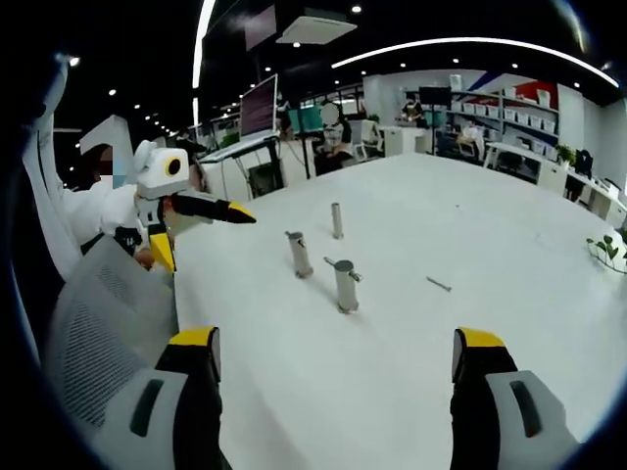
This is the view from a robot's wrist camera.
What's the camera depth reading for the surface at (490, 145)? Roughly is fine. 1937 millimeters
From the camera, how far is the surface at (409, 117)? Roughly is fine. 3739 millimeters
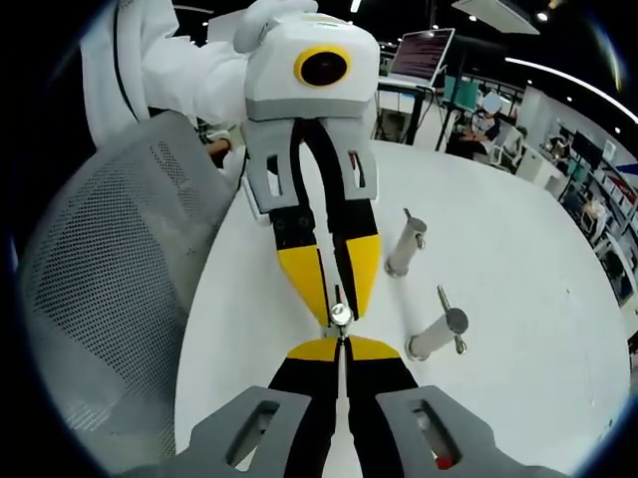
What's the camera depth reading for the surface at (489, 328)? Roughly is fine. 169 millimeters
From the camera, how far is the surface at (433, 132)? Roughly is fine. 1675 millimeters
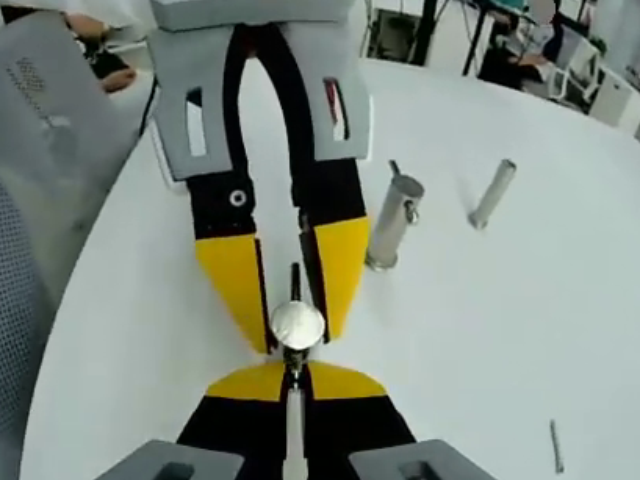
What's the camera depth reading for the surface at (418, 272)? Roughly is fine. 221 millimeters
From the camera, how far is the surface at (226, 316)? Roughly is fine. 181 millimeters
